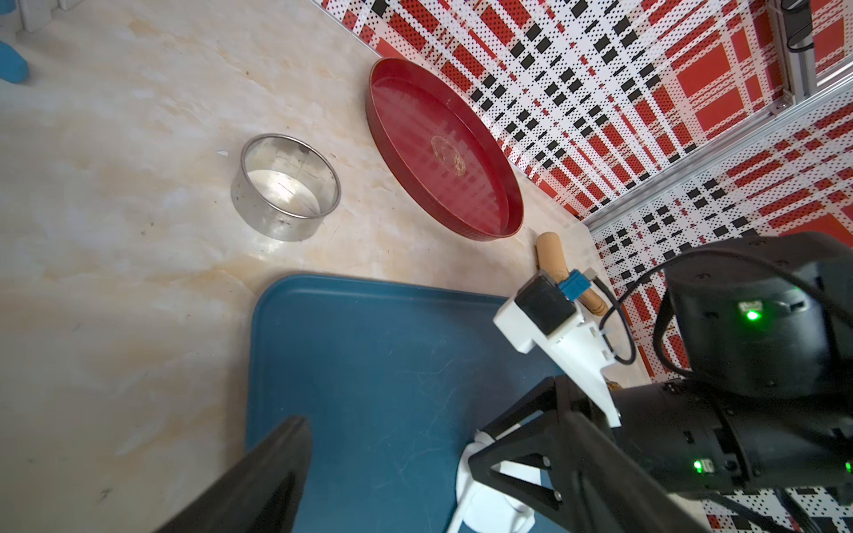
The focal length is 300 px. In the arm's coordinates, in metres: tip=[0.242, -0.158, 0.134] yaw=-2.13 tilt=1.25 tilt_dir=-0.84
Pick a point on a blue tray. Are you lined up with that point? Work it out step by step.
Blue tray: at (392, 361)
Where the gripper would land if lowered straight down: (295, 470)
Gap right in the picture: about 0.055 m
Gap up in the picture: about 0.071 m
Picture right, in the arm's axes = (cos(yaw), sin(yaw)) = (cos(-2.13), sin(-2.13)) = (-0.531, -0.848)
Picture up, in the arm's axes = (-sin(yaw), cos(yaw)) = (0.848, -0.531)
Move = gap right * picture right + gap up * picture up = 0.055 * (-0.531, -0.848) + 0.071 * (0.848, -0.531) = (0.031, -0.084) m
New position = tip + move = (0.242, -0.158) + (0.031, -0.084) = (0.273, -0.242) m
Length of the move = sqrt(0.031^2 + (-0.084)^2) = 0.090 m
Lined up (within 0.02 m)? 0.090 >= 0.02, so no
